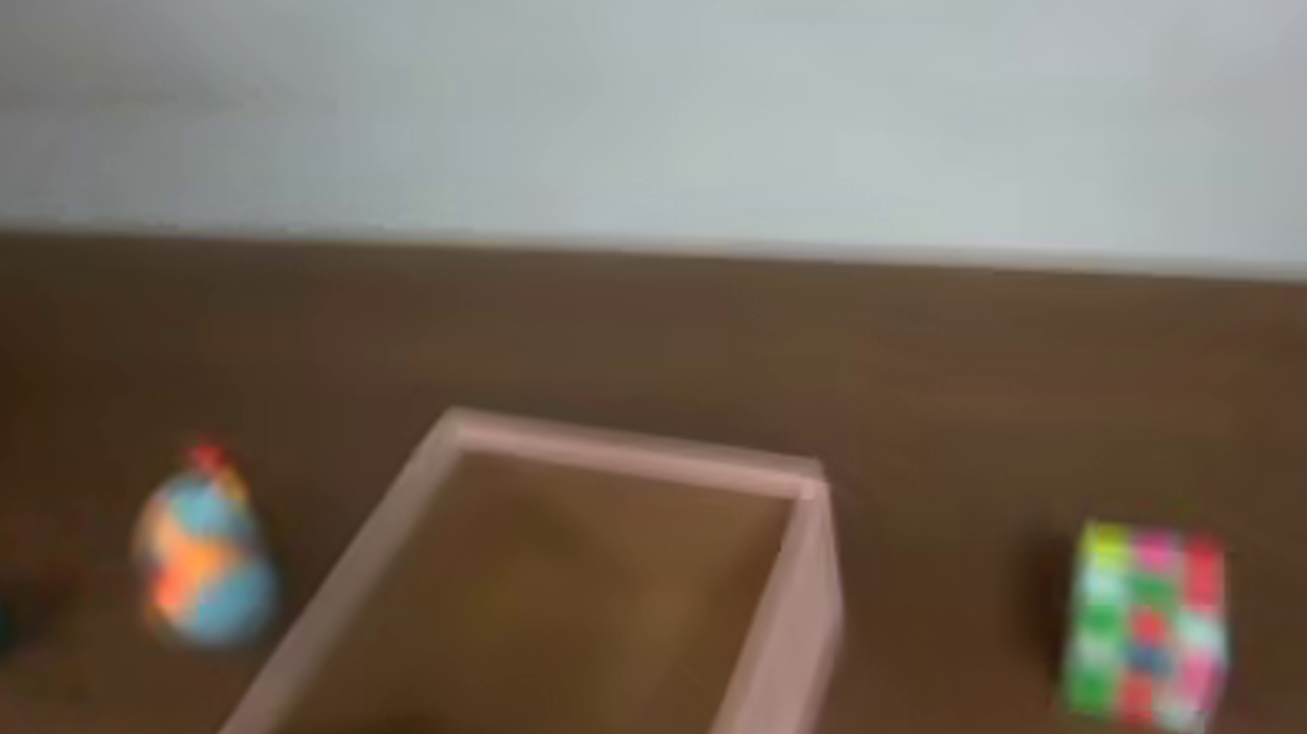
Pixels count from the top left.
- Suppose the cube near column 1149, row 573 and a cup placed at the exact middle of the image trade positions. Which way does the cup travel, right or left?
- Right.
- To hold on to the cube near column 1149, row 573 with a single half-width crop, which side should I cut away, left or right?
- Left.
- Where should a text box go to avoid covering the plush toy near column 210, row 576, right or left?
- Right.
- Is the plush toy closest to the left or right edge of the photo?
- Left.
